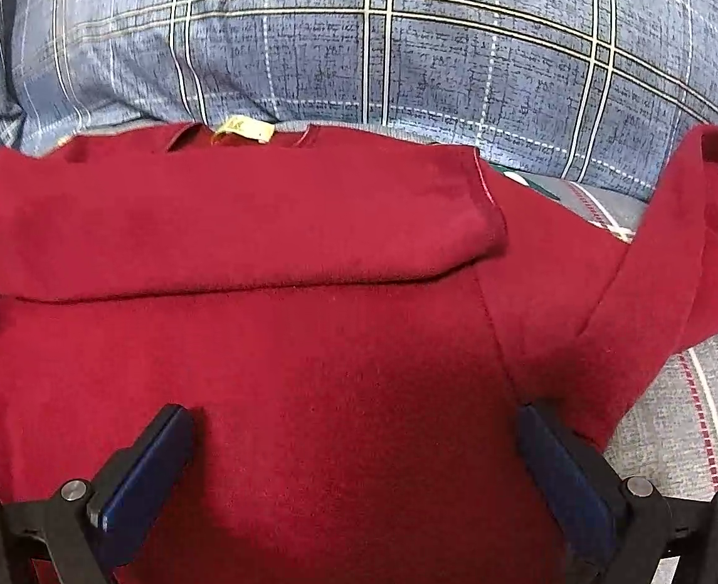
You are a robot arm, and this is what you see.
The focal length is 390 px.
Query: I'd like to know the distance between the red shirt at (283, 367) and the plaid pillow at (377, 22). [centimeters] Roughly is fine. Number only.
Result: 22
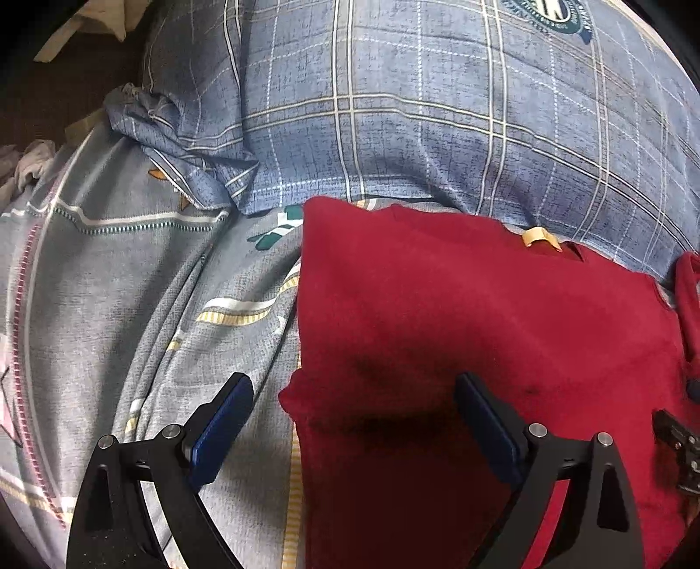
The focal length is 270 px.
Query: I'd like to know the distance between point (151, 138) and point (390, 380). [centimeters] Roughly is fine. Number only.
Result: 31
